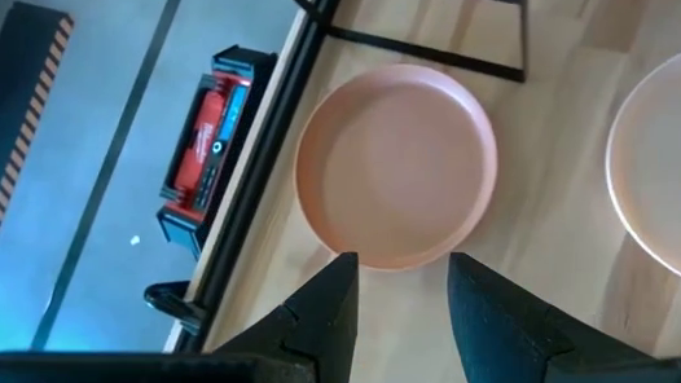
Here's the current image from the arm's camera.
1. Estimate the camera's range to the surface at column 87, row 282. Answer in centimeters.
176.2
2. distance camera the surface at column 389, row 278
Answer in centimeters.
37.6
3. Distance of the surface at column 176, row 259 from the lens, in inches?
62.6
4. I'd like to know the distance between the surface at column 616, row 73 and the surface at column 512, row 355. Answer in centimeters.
34.7
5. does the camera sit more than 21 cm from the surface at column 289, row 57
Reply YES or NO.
YES.
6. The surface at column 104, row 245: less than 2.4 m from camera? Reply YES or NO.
YES.
